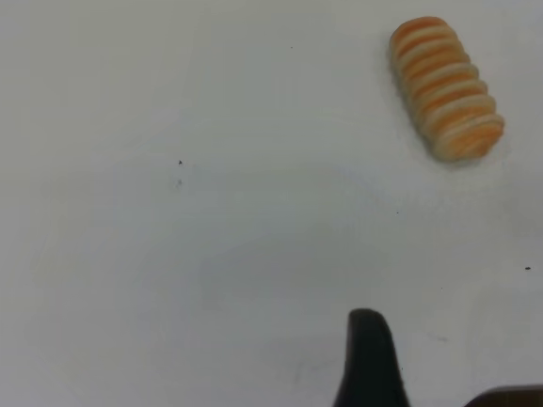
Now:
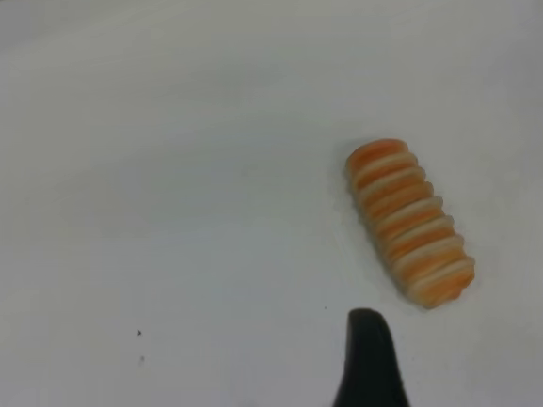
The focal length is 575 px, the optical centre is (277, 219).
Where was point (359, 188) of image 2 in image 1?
[399, 57]
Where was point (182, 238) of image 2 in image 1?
[228, 93]
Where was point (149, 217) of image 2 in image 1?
[201, 75]
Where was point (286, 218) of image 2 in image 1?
[327, 86]
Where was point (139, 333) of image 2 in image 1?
[181, 164]
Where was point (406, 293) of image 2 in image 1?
[433, 149]
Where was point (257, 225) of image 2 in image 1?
[299, 89]
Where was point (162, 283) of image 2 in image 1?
[206, 127]
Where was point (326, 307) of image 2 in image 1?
[356, 160]
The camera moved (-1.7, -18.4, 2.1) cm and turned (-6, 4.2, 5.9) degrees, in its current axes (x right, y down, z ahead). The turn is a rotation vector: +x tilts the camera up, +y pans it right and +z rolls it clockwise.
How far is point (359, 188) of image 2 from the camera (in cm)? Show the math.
In image 1: (399, 57)
Lens distortion: small
Corrected for the turn = (399, 57) rotated by (6, -4.2, -5.9) degrees = (338, -18)
Disparity in y = -18 - 188 = -206 px
Pixels from centre = -18 - 219 = -237 px
Depth = (focal length × move down - pixels from centre × move ahead) / disparity = (575 × (-18.4) - (-237) × 2.1) / (-206) = (-10580 - (-497.7)) / (-206) = -10082.3 / (-206) = 48.9 cm
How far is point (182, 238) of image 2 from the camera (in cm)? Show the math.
In image 1: (228, 93)
Lens distortion: small
Corrected for the turn = (228, 93) rotated by (6, -4.2, -5.9) degrees = (167, 35)
Disparity in y = 35 - 238 = -203 px
Pixels from centre = 35 - 219 = -184 px
Depth = (focal length × move down - pixels from centre × move ahead) / disparity = (575 × (-18.4) - (-184) × 2.1) / (-203) = (-10580 - (-386.4)) / (-203) = -10193.6 / (-203) = 50.2 cm
